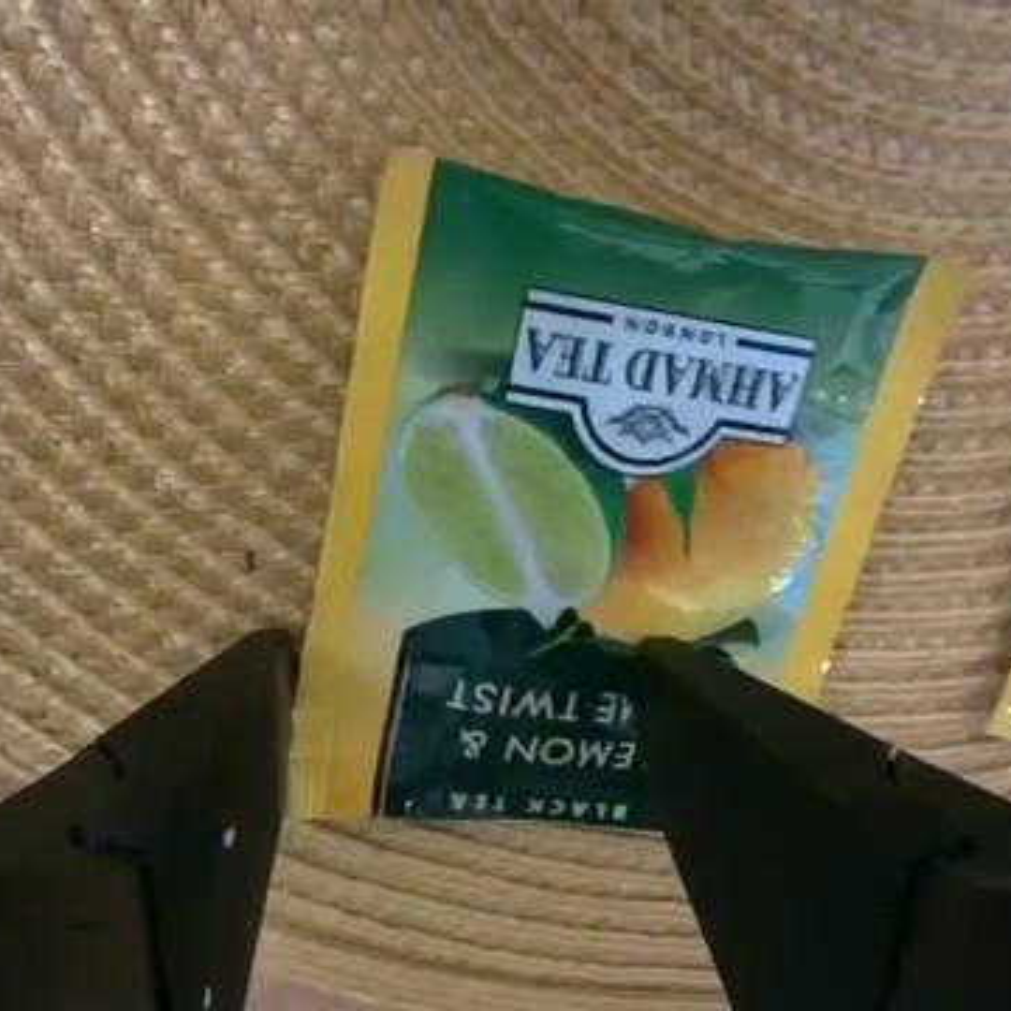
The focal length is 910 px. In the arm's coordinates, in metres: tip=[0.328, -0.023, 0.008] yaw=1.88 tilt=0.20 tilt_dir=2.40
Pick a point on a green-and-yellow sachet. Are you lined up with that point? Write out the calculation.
Green-and-yellow sachet: at (608, 574)
Where the gripper would land: (471, 672)
Error right in the image ~ 0.015 m
Error up in the image ~ 0.013 m
Image right, in the arm's axes = (cos(yaw), sin(yaw)) = (cos(1.88), sin(1.88)) = (-0.304, 0.953)
Image up, in the arm's axes = (-sin(yaw), cos(yaw)) = (-0.953, -0.304)
Move = error right * image right + error up * image up = 0.015 * (-0.304, 0.953) + 0.013 * (-0.953, -0.304) = (-0.017, 0.010) m
Target = tip + move = (0.328, -0.023) + (-0.017, 0.010) = (0.311, -0.013) m
Length of the move = sqrt((-0.017)**2 + 0.010**2) = 0.01972 m
Lined up (within 0.02 m)? 0.01972 < 0.02, so yes
